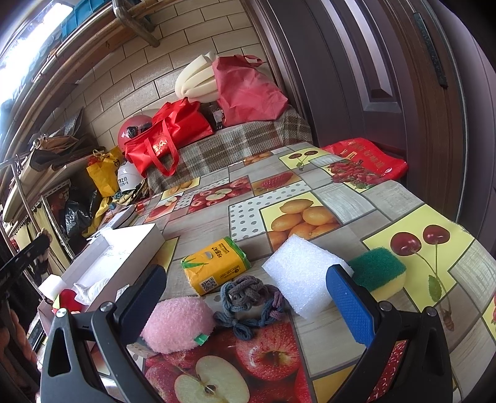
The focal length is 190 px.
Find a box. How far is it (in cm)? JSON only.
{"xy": [119, 254], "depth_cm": 35.9}
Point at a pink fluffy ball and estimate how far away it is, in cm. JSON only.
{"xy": [176, 321], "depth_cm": 13.3}
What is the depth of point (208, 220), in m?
0.364
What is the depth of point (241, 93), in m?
0.639
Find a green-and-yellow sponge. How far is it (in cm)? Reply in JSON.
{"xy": [378, 270], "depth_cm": 12.0}
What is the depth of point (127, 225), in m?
0.521
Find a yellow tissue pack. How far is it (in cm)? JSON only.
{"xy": [217, 263], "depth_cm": 20.9}
